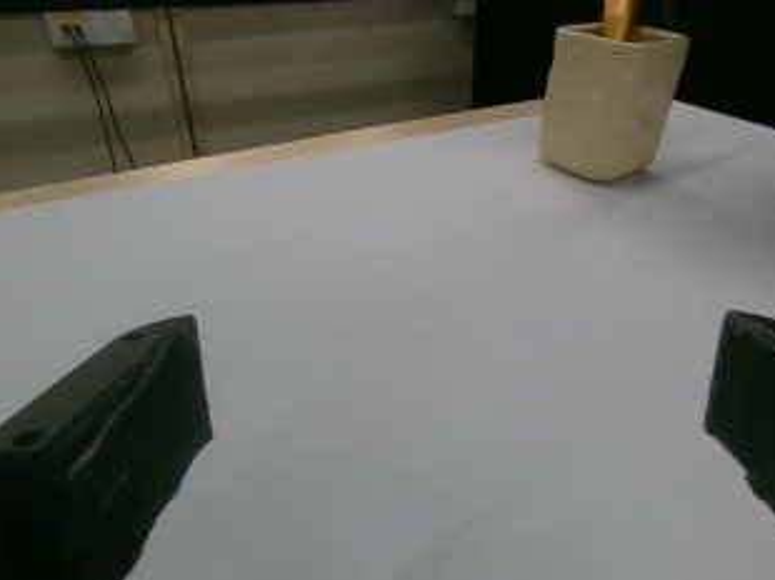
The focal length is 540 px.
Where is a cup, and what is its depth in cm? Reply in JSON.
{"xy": [608, 96], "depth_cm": 40.6}
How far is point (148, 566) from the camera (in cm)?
17.9
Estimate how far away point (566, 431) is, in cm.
23.1
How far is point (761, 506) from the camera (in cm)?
20.3
